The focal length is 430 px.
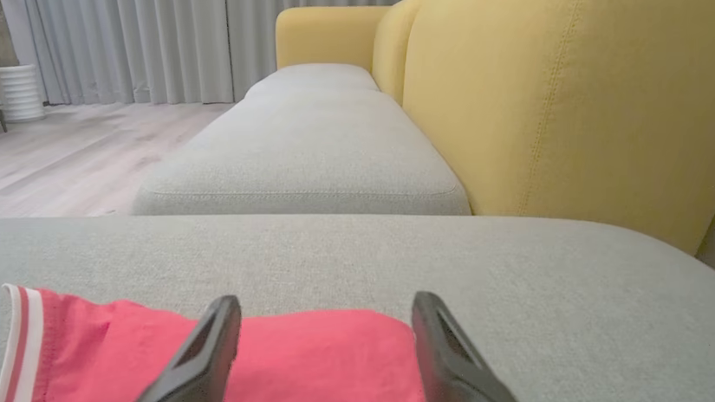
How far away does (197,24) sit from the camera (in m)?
3.623

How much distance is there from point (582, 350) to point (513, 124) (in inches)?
17.09

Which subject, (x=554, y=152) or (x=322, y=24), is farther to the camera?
(x=322, y=24)

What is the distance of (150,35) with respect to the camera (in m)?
3.611

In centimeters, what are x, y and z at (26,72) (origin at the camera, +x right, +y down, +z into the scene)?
(-233.3, -92.0, 296.2)

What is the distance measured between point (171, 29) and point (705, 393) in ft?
13.355

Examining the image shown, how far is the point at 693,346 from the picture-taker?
0.284m

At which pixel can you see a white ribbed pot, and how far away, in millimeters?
[21, 92], 2928 millimeters

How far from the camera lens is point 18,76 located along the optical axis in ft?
9.506

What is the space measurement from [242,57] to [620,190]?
3600 millimetres

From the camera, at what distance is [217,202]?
66.5cm

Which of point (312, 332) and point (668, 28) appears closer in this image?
point (312, 332)

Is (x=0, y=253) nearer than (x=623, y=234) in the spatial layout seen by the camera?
Yes

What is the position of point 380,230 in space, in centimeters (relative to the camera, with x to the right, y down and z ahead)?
(2.2, 3.0, 42.2)

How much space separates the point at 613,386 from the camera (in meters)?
0.242

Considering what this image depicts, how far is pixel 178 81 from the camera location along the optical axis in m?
3.760

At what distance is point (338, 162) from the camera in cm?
74.5

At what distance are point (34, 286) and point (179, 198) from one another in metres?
0.374
